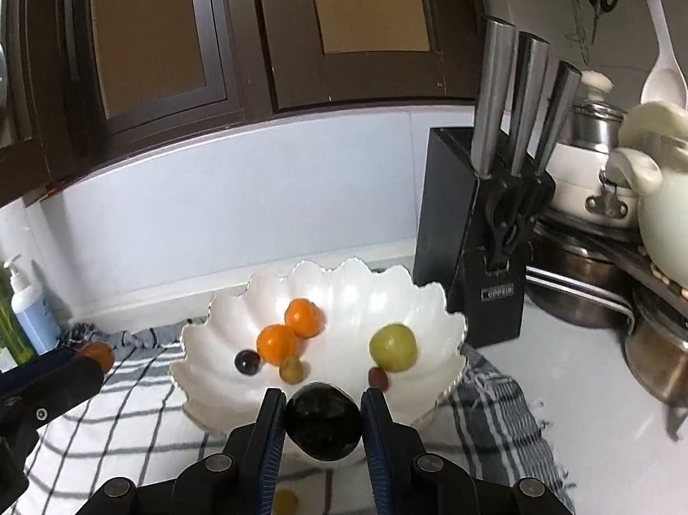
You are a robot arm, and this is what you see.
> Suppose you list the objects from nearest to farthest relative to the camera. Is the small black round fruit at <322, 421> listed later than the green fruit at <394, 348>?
no
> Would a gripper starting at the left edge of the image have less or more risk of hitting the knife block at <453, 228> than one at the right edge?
less
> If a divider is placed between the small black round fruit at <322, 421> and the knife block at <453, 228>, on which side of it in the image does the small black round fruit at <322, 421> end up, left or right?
left
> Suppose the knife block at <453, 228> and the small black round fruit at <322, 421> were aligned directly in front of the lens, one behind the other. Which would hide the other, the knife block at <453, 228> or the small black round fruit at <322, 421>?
the small black round fruit
